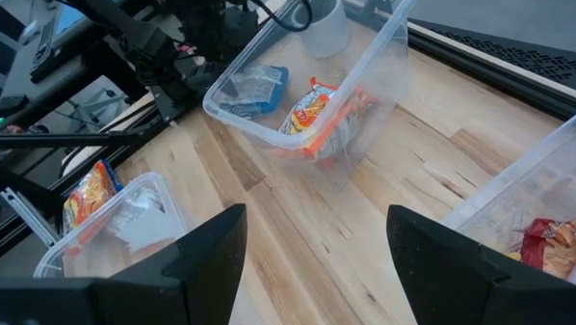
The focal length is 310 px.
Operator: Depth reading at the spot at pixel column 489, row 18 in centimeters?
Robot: The photo places the spot at pixel column 489, row 18 at a depth of 160.6 centimetres.
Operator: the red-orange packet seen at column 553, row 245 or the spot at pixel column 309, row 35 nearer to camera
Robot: Looking at the red-orange packet seen at column 553, row 245 and the spot at pixel column 309, row 35, the camera sits closer to the red-orange packet seen at column 553, row 245.
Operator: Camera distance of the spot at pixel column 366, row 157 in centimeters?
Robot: Along the camera's viewing axis, the spot at pixel column 366, row 157 is 43.6 centimetres out.
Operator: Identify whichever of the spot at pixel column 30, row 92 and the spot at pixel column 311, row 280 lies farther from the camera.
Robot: Of the spot at pixel column 30, row 92 and the spot at pixel column 311, row 280, the more remote from the camera is the spot at pixel column 30, row 92.
